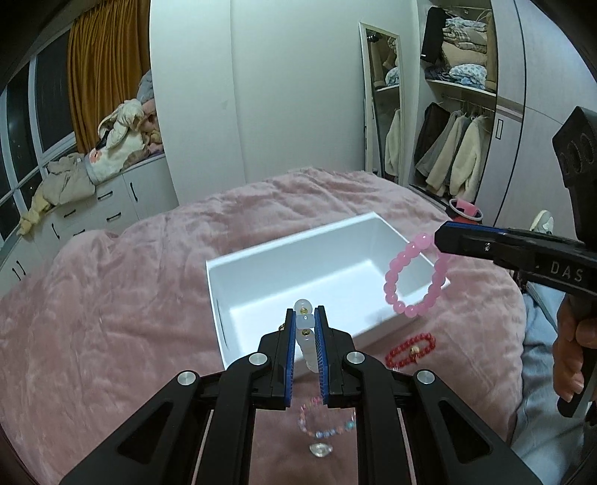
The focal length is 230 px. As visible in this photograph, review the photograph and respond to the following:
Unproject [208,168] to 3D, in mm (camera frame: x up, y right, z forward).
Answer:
(450, -467, 1028)

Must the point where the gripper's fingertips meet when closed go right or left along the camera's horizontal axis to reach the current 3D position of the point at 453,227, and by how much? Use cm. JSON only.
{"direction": "right", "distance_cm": 10.0}

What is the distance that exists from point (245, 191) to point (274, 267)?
0.376 metres

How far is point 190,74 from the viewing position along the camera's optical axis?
0.690 metres

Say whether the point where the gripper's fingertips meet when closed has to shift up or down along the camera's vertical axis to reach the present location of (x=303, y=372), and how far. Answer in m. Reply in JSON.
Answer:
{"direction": "down", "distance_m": 0.115}

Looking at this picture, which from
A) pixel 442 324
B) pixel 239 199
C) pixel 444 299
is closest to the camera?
pixel 442 324

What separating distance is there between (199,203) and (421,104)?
5.824 ft

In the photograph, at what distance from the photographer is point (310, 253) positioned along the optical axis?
0.360m

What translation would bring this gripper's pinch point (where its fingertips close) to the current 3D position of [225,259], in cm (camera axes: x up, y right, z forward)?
(3.2, -10.7, 18.5)

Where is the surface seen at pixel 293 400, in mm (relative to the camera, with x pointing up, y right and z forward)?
(-183, -9, 253)

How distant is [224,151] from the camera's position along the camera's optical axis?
101.1 centimetres

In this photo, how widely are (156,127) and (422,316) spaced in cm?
162.2

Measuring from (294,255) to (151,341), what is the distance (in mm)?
277

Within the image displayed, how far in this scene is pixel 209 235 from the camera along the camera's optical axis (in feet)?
1.615

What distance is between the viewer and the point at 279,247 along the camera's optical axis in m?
0.333

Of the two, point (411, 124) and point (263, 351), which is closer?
point (263, 351)

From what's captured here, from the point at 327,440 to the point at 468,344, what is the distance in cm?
24.9

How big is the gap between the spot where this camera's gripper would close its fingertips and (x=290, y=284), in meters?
0.254

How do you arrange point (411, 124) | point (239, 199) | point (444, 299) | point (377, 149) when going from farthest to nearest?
point (377, 149)
point (411, 124)
point (239, 199)
point (444, 299)

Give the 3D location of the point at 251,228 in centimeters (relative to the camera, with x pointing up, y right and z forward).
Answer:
(6.2, -10.6, 48.5)

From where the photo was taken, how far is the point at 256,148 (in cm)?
112.2

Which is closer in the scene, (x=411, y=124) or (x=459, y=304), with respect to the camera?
(x=459, y=304)

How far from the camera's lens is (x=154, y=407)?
0.049 metres

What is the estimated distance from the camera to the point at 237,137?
99.5 cm

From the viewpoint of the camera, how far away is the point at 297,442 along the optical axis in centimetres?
20.8

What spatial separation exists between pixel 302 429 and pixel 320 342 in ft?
0.712

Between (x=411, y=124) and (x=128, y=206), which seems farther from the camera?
(x=411, y=124)
